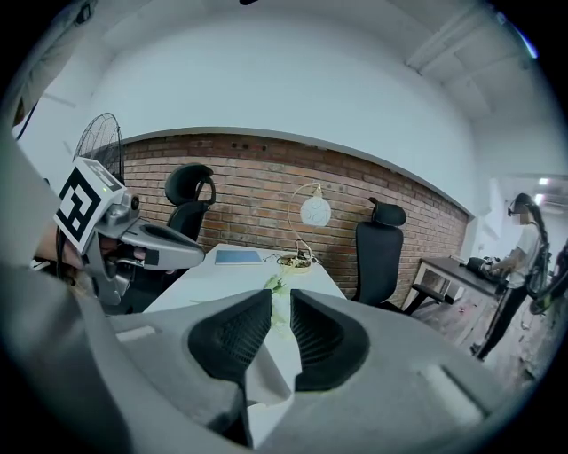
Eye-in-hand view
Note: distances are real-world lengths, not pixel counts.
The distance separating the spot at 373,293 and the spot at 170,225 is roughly 101.1 cm.
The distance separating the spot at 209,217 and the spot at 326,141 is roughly 84.4 cm.
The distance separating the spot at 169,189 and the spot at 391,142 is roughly 121.7 cm.
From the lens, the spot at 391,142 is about 65.8 cm away.
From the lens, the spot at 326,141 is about 65.5 cm away.
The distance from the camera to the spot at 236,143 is 75.2 cm.
